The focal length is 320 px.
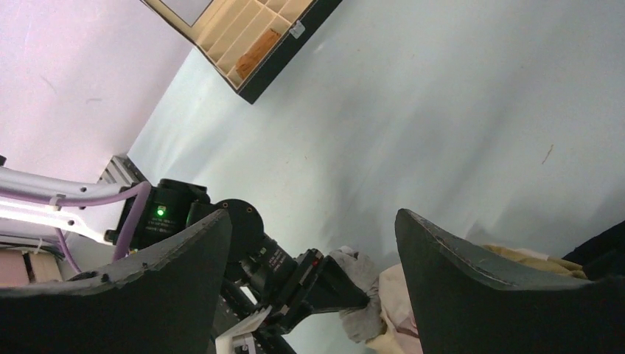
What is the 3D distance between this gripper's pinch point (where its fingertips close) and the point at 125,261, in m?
0.082

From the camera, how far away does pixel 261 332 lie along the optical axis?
32.3 cm

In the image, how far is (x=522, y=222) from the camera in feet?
1.164

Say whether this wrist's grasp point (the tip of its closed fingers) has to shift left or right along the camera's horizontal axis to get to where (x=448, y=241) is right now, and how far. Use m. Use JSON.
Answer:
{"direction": "right", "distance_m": 0.043}

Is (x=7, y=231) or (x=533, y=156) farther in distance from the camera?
(x=7, y=231)

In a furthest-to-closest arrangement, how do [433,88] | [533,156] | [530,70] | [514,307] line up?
[433,88] > [530,70] > [533,156] > [514,307]

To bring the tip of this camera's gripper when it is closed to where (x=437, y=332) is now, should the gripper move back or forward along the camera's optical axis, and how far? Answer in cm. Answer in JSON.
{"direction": "back", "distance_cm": 4.9}

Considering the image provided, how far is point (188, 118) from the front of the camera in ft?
2.530

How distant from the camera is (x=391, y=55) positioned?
0.520 m

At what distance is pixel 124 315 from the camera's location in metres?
0.065

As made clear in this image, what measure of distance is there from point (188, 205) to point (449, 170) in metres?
0.326

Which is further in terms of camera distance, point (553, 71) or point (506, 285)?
point (553, 71)

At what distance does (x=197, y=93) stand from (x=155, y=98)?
21.2 centimetres

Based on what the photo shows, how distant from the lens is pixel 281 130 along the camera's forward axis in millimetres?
593

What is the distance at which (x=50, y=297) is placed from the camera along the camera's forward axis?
0.155 ft

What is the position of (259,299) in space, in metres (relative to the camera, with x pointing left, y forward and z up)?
(0.059, 0.340, -0.129)

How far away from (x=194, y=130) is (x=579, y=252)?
2.358ft

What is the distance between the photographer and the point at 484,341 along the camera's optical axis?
0.073 m

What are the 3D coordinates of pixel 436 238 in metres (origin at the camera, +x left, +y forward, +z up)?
(-0.040, 0.104, -0.020)

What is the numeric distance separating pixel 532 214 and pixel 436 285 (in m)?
0.325

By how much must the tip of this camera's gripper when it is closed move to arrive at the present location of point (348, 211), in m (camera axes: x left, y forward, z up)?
(-0.051, 0.322, -0.032)

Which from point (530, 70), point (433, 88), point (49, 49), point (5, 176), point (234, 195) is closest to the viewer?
point (5, 176)

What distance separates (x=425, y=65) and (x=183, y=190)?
0.389 meters

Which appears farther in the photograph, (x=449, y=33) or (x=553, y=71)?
(x=449, y=33)

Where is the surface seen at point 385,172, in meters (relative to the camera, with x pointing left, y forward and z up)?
(-0.102, 0.461, 0.009)

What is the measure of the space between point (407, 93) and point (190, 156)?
19.30 inches

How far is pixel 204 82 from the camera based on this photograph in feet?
2.560
